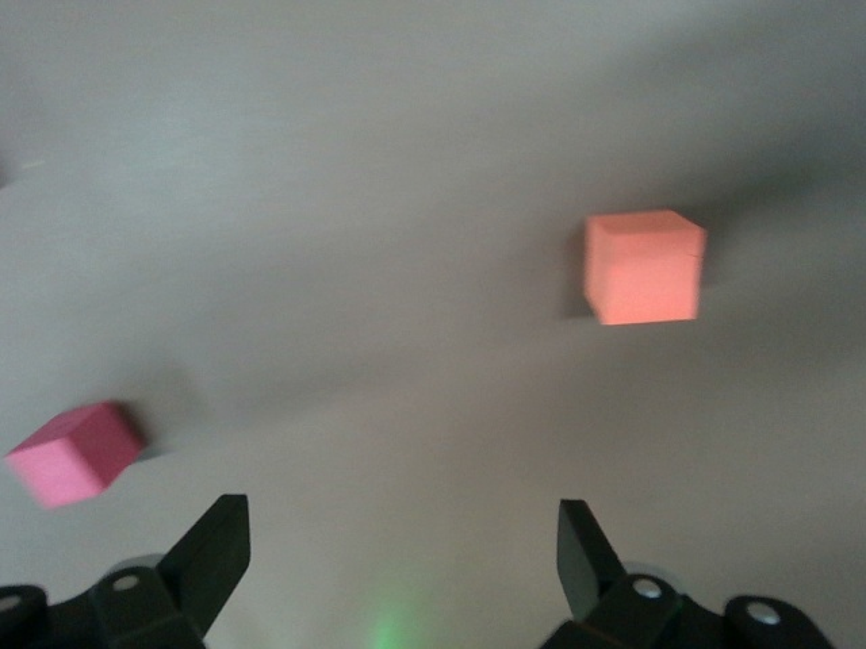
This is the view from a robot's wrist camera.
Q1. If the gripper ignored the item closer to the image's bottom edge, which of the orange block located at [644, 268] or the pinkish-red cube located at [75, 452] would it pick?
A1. the orange block

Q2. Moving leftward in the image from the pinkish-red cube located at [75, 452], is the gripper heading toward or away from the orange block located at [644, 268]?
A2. away from

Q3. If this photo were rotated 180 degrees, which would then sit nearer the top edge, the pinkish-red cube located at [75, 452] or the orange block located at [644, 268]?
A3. the pinkish-red cube

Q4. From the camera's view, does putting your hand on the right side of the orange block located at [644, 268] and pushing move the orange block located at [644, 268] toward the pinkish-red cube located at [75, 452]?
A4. yes

